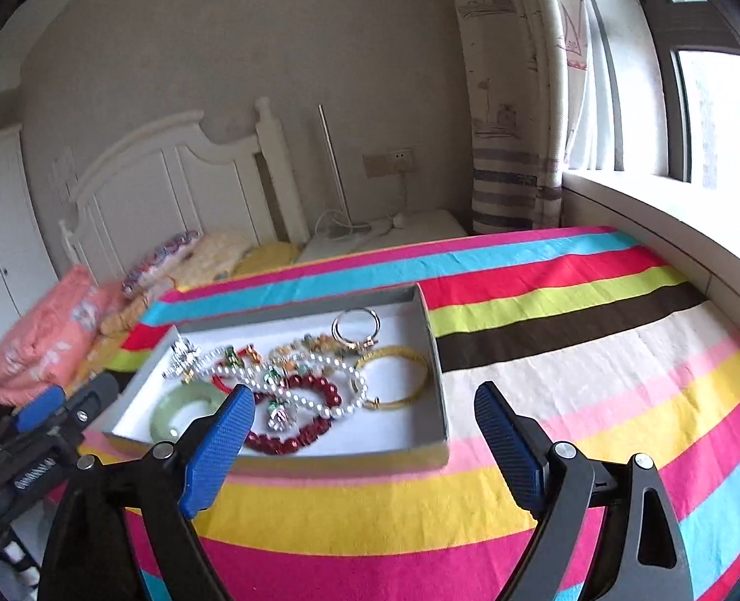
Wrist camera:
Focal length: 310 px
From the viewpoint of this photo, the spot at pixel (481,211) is 797 mm away.
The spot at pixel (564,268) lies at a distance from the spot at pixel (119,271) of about 1836 mm.
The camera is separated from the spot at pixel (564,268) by 314 mm.
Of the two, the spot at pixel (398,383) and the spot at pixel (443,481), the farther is the spot at pixel (398,383).
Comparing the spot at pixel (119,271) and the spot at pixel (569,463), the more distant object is the spot at pixel (119,271).
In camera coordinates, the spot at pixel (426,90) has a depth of 875 mm.
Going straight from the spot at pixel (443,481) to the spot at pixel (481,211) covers 787 mm.
